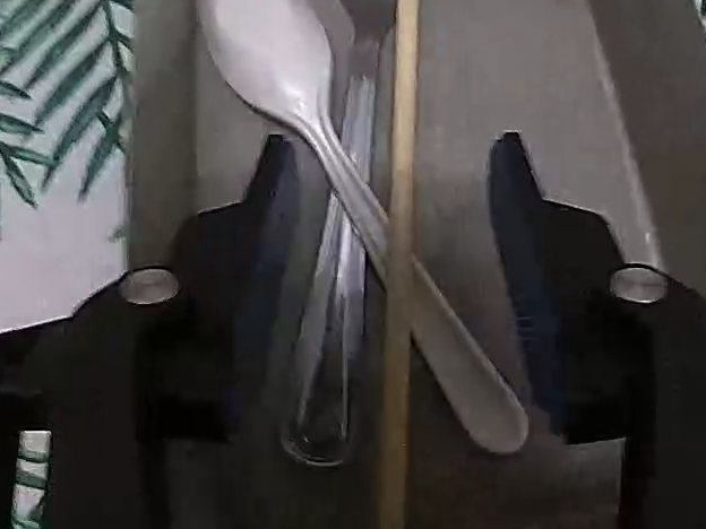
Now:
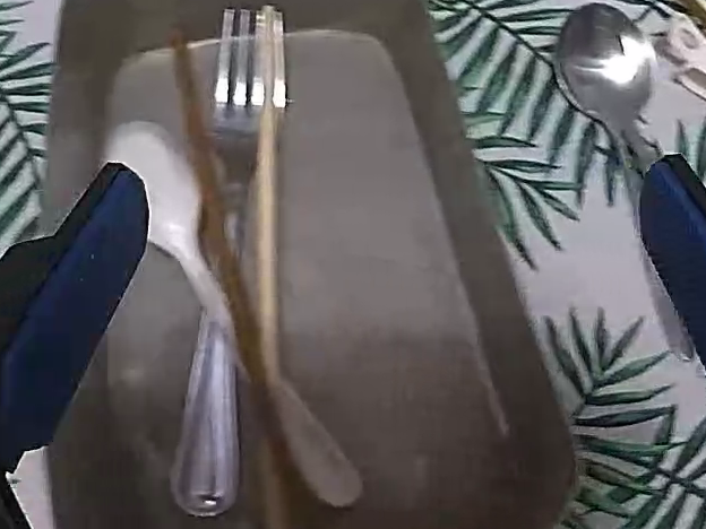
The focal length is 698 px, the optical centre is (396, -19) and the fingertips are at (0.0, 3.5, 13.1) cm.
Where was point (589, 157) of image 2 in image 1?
out of view
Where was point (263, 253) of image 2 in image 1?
[401, 125]
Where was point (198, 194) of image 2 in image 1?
[326, 54]
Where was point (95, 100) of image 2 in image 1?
out of view
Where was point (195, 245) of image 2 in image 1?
[324, 117]
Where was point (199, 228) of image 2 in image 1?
[328, 96]
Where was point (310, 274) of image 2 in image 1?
[455, 154]
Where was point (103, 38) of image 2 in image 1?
out of view
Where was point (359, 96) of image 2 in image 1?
out of view
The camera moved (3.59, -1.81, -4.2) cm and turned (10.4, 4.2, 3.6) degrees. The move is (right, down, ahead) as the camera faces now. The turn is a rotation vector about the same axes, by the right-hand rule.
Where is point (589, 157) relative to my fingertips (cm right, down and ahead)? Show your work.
Same point in image 1: out of view, so can't triangulate
Depth by eye ~ 25.2 cm
Right of the camera ~ 7.3 cm
Down from the camera ~ 6.7 cm
Offset = (right, down, depth) - fingertips = (7.3, 6.7, 25.2) - (0.0, 3.5, 13.1) = (7.3, 3.2, 12.1) cm
Would closing now pinch that exact spot? no
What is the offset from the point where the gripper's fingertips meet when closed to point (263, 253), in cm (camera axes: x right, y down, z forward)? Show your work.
Same point in image 1: (401, 125)
Lens distortion: too large to triangulate
Depth by eye ~ 20.3 cm
Right of the camera ~ -4.2 cm
Down from the camera ~ 8.5 cm
Offset = (right, down, depth) - fingertips = (-4.2, 8.5, 20.3) - (0.0, 3.5, 13.1) = (-4.2, 5.0, 7.2) cm
Would closing now pinch that exact spot? no
